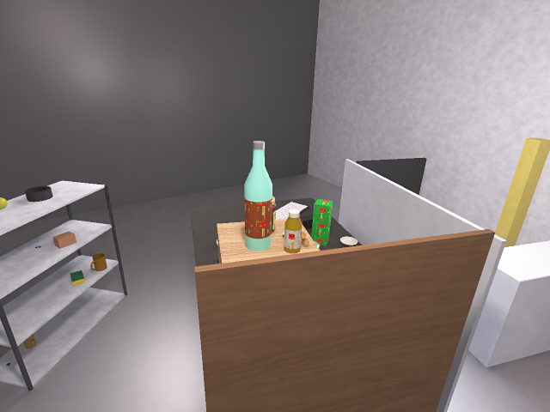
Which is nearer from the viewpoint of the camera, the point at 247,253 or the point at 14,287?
the point at 247,253

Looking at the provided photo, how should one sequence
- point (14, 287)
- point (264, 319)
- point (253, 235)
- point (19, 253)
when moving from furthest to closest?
point (19, 253), point (14, 287), point (253, 235), point (264, 319)

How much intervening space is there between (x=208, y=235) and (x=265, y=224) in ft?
2.41

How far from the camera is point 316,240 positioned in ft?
4.85

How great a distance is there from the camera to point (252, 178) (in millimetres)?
829

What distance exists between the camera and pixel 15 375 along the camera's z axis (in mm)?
1601

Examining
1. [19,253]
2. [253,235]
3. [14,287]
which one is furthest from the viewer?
[19,253]

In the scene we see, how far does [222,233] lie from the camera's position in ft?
3.25

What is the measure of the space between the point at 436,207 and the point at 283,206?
0.83m

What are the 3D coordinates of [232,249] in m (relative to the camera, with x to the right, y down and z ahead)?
(-0.121, 0.123, 0.903)

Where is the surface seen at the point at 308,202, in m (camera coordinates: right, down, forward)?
(0.205, -0.024, 1.974)

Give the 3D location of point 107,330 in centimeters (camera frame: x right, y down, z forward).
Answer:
(-100.4, 74.6, 191.1)

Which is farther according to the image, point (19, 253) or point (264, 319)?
point (19, 253)

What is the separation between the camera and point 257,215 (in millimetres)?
852

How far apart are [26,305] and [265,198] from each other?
1.65 m

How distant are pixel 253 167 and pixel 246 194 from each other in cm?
7.5

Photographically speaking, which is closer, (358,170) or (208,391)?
(208,391)

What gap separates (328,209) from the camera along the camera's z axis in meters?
1.40

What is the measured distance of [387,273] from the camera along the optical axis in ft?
2.61

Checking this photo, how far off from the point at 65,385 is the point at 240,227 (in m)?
1.34

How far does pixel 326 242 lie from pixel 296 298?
74.5 cm

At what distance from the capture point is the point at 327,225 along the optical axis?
1430 millimetres

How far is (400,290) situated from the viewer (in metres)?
0.83
